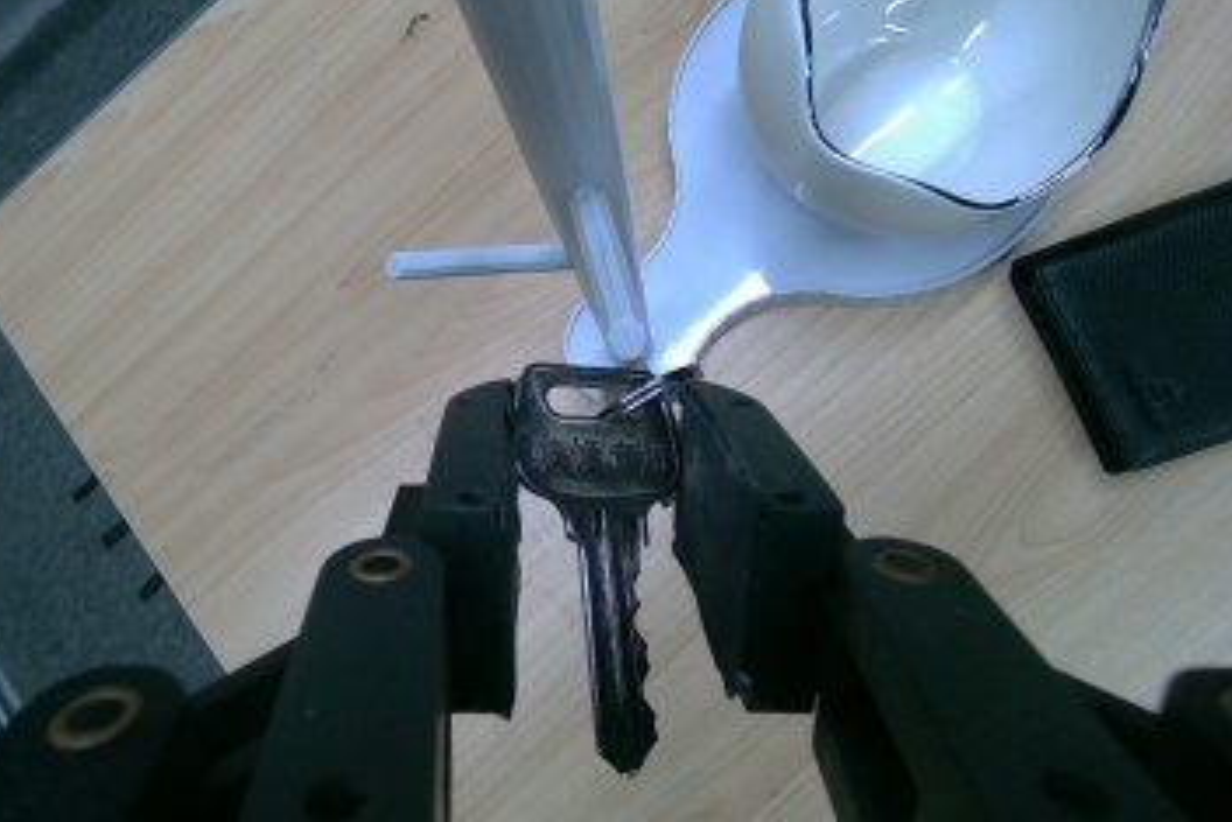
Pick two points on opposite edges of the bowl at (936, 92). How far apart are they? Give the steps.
Actual span ≈ 12.4 cm
Edges: (750, 108), (1125, 108)
Span in pixels = 1125 - 750 = 375 px
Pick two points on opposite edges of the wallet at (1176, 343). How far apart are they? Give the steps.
Actual span ≈ 9.1 cm
Edges: (1133, 218), (1212, 443)
Span in pixels = √((1212 - 1133)² + (443 - 218)²) = 238 px
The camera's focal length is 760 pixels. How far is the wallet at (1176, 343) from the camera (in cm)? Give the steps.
Depth = focal length × actual span / span in pixels = 760 × 9.1 / 238 = 29.1 cm
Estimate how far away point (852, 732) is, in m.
0.070
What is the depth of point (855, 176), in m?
0.254
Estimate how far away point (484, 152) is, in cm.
37.4
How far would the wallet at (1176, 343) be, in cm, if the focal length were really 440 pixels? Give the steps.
Depth = focal length × actual span / span in pixels = 440 × 9.1 / 238 = 16.8 cm
